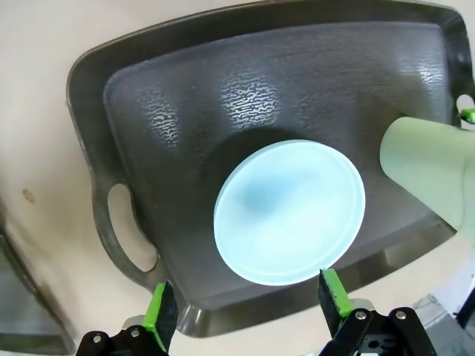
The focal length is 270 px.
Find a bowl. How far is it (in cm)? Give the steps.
Pixel: (289, 211)
Endpoints: (220, 253), (357, 169)
Span in pixels = sqrt((357 - 220)^2 + (253 - 169)^2) = 161 px
True span ≈ 11.2 cm
Depth = focal length * true span / span in pixels = 270 * 11.2 / 161 = 18.8 cm
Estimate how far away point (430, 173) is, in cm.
16.6
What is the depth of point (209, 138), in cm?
20.7
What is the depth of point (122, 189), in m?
0.207
